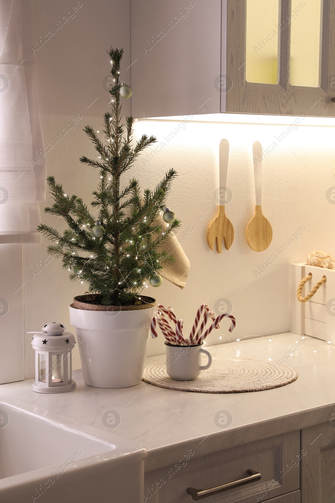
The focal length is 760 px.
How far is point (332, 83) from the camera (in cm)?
191.6
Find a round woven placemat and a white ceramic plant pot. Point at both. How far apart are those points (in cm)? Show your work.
Round woven placemat: pixel (226, 376), depth ≈ 186.7 cm
White ceramic plant pot: pixel (112, 345), depth ≈ 174.1 cm
Gap in the image plane ≈ 28.6 cm
Depth gap = 186.7 - 174.1 = 12.6 cm
Straight-line distance = sqrt(gap in the image plane^2 + depth gap^2) = sqrt(28.6^2 + 12.6^2) = 31.3 cm
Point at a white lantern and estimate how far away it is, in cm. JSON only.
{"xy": [53, 359], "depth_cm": 175.1}
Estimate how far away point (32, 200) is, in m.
1.79
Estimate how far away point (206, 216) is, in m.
2.13
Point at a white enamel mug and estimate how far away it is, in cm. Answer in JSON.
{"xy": [185, 361], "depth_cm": 182.1}
